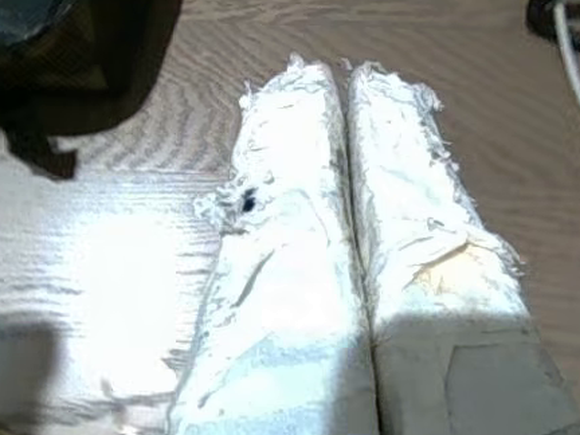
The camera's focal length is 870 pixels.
The bag at (x=100, y=15) sits 59.3 cm from the camera.
The distance from the camera to the spot at (x=520, y=105) comes out to 71.1 cm.
The depth at the spot at (x=214, y=145) is 70.1 cm.
The distance from the camera to the spot at (x=532, y=61) is 72.0 cm.
The camera sees the spot at (x=160, y=341) at a depth of 66.5 cm.
